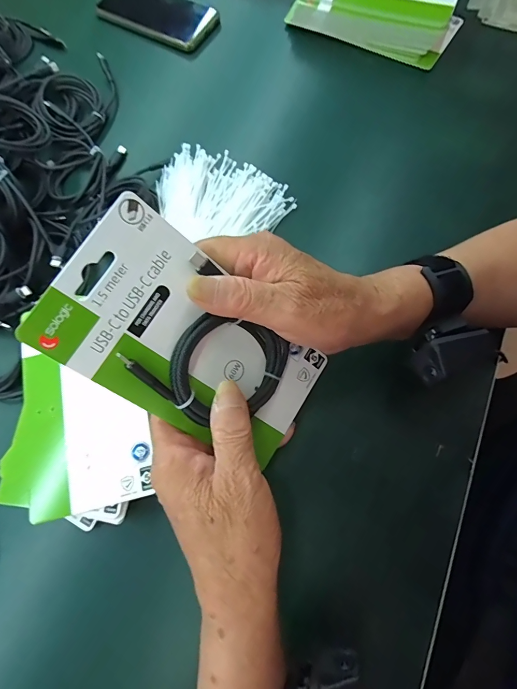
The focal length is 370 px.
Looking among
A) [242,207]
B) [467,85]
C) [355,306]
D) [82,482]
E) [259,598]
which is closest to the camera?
[259,598]

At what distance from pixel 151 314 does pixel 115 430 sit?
0.12 meters

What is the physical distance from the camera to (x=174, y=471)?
212mm

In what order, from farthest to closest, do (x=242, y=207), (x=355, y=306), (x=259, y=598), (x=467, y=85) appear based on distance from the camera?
(x=467, y=85)
(x=242, y=207)
(x=355, y=306)
(x=259, y=598)

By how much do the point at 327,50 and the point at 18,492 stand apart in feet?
2.00

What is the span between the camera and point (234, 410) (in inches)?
8.72

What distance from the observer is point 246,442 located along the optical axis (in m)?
0.21

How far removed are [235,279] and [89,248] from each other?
81 millimetres

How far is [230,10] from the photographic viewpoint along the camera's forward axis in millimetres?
511

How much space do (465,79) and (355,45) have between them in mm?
143

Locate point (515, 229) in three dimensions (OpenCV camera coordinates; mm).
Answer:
(203, -91, 292)

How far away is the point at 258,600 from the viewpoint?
0.628ft

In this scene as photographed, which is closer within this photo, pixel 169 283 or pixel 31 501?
pixel 169 283

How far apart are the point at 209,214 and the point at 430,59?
1.111ft

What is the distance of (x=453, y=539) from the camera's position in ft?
0.94

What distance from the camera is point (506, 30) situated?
1.508ft

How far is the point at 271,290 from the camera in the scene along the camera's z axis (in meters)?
0.22

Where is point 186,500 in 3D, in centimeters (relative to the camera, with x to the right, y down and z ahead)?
(-3.9, 8.5, 20.2)

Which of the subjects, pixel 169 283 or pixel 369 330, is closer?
pixel 169 283

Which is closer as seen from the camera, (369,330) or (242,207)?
(369,330)

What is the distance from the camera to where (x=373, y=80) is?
0.48 meters

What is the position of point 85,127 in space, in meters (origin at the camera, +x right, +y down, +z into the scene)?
(-0.203, -0.254, 0.433)

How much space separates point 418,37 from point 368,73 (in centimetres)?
6.7
